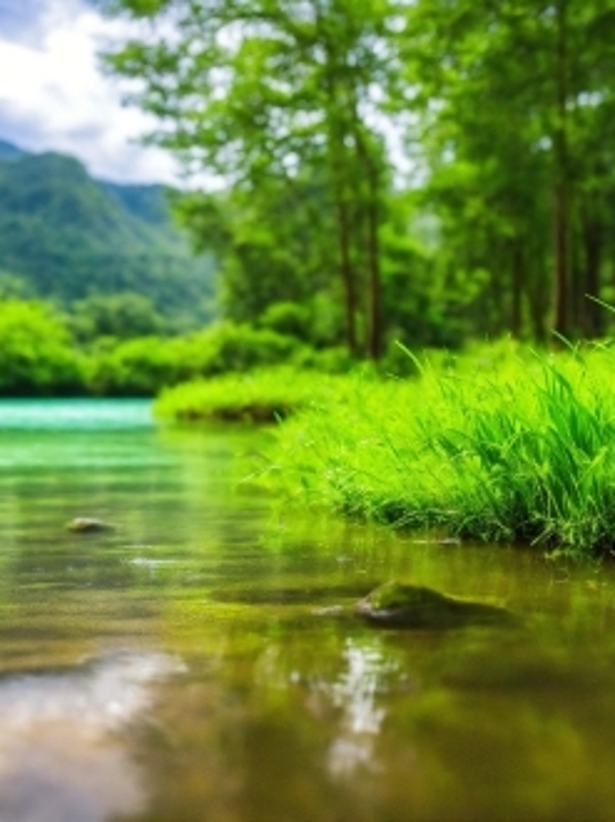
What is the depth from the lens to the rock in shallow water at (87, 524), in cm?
473.8
